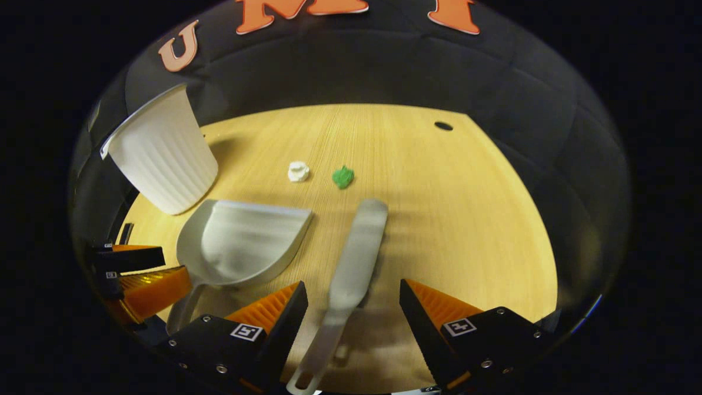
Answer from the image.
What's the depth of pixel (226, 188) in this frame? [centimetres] Roughly 29.4 centimetres
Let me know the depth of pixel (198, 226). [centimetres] Roughly 21.6 centimetres
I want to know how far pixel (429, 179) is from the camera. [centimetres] Roughly 29.1 centimetres
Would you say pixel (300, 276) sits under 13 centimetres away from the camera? No
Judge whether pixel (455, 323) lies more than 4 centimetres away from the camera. Yes
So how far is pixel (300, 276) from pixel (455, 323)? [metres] Roughly 0.168 metres
